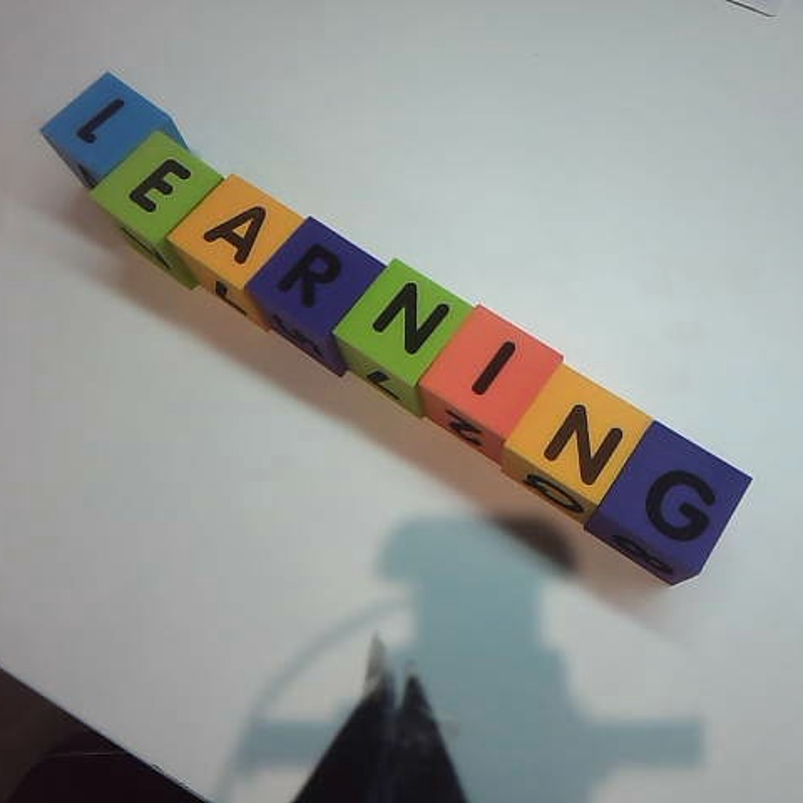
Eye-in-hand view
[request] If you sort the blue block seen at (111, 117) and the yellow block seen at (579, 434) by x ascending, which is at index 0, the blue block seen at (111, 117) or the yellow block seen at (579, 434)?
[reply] the blue block
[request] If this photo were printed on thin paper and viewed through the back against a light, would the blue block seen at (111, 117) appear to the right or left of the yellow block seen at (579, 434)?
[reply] right
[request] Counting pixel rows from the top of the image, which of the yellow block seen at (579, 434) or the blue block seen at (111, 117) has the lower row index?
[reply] the blue block
